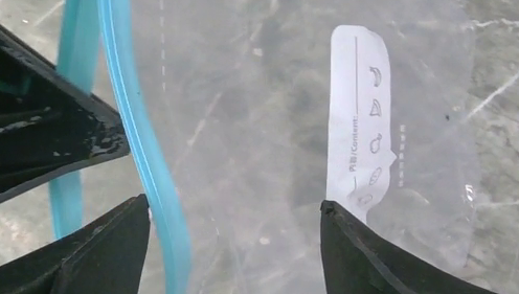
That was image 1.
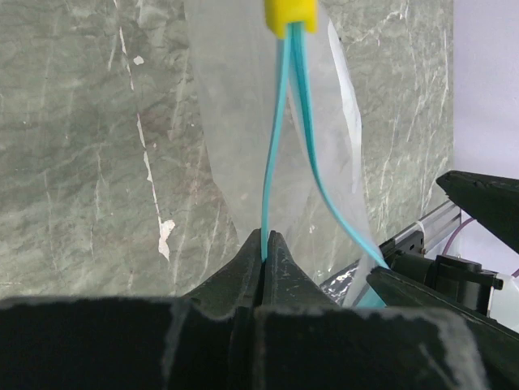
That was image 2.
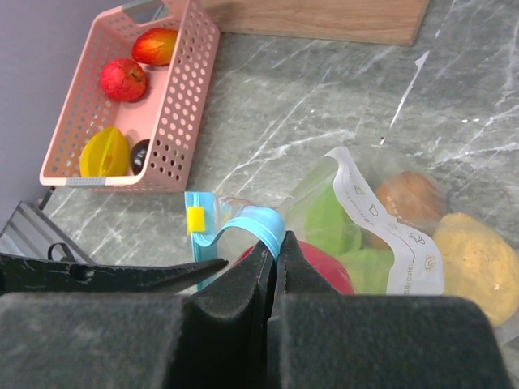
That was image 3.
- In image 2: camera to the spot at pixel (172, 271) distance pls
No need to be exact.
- 29 cm
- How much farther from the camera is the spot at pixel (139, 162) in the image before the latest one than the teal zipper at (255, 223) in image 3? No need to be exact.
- 14 cm
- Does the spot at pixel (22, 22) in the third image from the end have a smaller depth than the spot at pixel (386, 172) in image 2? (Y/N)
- Y
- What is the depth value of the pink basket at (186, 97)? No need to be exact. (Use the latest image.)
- 50 cm
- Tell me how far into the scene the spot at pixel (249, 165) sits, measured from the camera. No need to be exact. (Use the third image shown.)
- 45 cm
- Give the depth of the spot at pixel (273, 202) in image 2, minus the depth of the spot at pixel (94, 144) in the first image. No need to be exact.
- 19 cm
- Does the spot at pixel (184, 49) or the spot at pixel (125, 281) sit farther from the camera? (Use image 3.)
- the spot at pixel (184, 49)
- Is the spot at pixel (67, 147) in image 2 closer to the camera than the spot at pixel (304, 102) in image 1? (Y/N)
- Y
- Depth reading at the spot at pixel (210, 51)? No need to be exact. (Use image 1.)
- 34 cm
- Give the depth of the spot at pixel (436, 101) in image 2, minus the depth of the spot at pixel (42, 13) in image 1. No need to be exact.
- 25 cm
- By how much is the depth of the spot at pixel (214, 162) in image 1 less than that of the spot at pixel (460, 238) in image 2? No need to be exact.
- 37 cm
